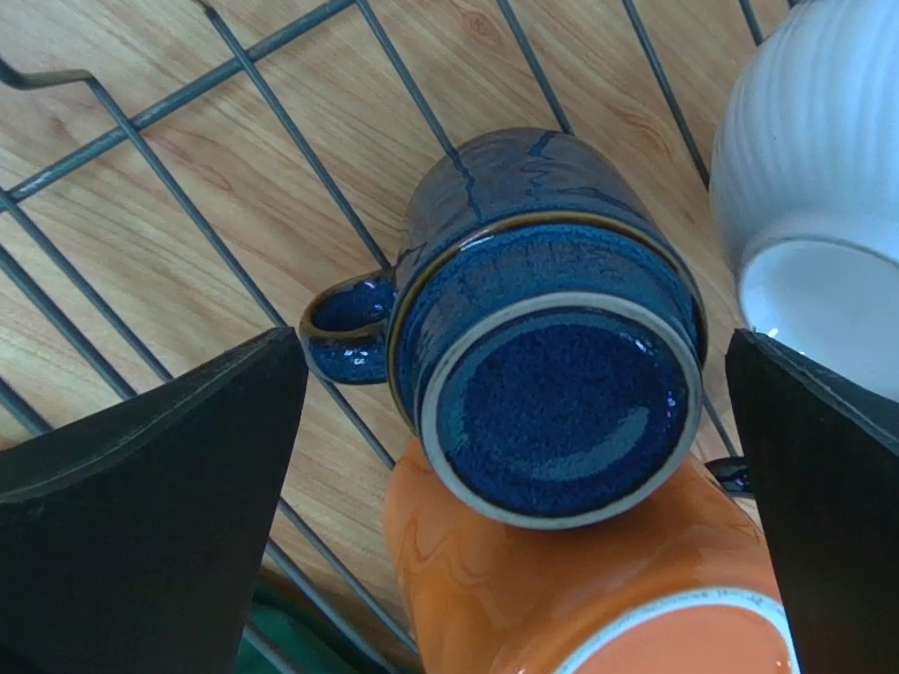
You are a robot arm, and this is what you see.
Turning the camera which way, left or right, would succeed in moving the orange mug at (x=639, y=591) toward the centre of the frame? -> right
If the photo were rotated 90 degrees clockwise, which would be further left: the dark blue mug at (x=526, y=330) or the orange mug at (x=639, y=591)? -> the orange mug
